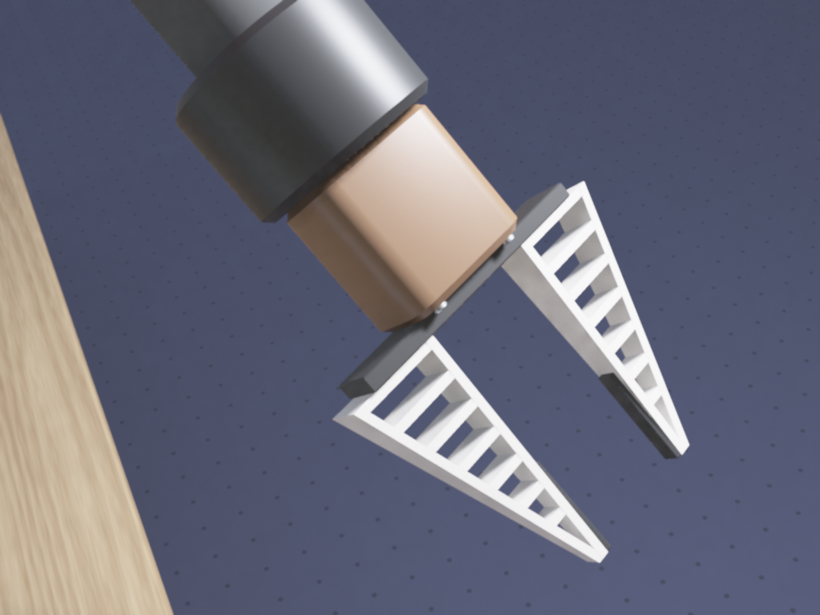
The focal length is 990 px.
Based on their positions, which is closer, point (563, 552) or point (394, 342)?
point (394, 342)

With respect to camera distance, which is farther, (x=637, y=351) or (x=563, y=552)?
(x=563, y=552)

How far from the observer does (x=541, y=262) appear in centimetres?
32.6

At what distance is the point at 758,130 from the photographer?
77.41 inches

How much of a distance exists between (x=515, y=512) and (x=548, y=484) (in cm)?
1.5

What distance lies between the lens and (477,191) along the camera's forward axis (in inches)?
12.16

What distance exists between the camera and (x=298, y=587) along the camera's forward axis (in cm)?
121.8

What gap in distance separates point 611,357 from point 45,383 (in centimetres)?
37.6

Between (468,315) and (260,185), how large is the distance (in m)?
1.32

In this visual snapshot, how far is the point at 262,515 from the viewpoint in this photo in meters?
1.31

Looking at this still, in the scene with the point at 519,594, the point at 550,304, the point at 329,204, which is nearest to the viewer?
the point at 329,204

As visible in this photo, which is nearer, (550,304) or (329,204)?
(329,204)

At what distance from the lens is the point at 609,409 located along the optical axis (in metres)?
1.41

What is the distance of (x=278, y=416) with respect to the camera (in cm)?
145.7

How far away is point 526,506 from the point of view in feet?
1.02

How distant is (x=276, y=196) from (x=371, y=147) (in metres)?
0.03

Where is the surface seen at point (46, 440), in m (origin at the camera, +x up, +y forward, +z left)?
(-0.073, 0.543, 0.200)

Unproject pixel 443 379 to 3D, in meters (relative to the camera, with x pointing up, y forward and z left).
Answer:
(-0.022, 0.303, -0.010)

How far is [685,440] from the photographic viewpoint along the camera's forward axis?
343 millimetres

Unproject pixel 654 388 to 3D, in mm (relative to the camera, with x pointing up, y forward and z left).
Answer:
(-28, 341, -85)

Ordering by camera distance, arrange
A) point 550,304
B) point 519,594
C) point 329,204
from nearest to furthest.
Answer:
1. point 329,204
2. point 550,304
3. point 519,594

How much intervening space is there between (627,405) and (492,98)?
6.249 feet

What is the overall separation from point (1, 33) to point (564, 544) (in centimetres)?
283.0
